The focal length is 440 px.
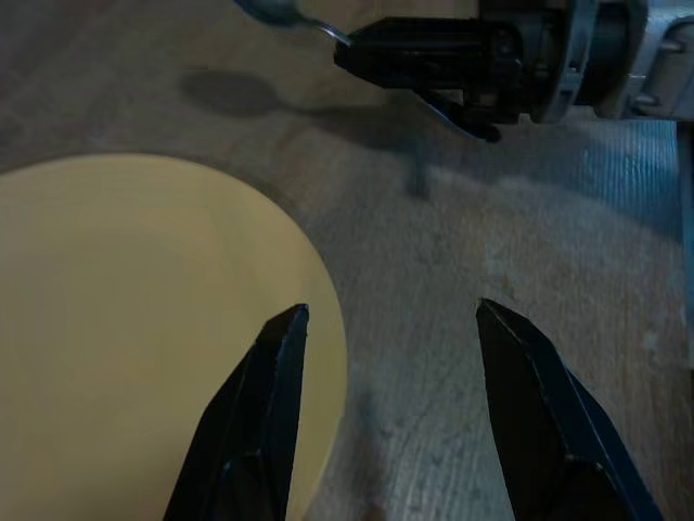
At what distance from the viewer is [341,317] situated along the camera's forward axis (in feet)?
0.63

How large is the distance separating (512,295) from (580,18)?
123 mm

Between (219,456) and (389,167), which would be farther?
(389,167)

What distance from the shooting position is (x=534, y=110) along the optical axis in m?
0.21

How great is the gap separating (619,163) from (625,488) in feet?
0.88

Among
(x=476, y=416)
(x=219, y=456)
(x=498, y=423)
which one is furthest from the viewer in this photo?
(x=476, y=416)

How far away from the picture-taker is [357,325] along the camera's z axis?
0.20m

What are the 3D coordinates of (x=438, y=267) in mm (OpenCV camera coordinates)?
(44, 4, 225)

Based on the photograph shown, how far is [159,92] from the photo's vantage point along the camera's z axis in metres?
0.26

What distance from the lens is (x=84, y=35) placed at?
280mm

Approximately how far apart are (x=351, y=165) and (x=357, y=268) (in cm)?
6.6

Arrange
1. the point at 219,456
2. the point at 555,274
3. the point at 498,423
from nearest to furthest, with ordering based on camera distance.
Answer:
the point at 219,456 < the point at 498,423 < the point at 555,274

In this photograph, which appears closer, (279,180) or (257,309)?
(257,309)

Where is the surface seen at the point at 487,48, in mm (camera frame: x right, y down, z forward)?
(58, -90, 188)

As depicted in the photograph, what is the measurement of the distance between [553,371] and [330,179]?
0.18 m

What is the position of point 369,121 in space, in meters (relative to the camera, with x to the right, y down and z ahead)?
(0.011, -0.084, 0.269)

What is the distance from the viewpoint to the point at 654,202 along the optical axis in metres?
0.26

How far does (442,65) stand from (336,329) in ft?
0.41

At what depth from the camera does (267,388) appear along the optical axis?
7.6 centimetres

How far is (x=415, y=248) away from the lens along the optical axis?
0.751ft

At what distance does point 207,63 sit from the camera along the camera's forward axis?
278 millimetres

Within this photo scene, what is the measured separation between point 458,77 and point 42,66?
242 millimetres
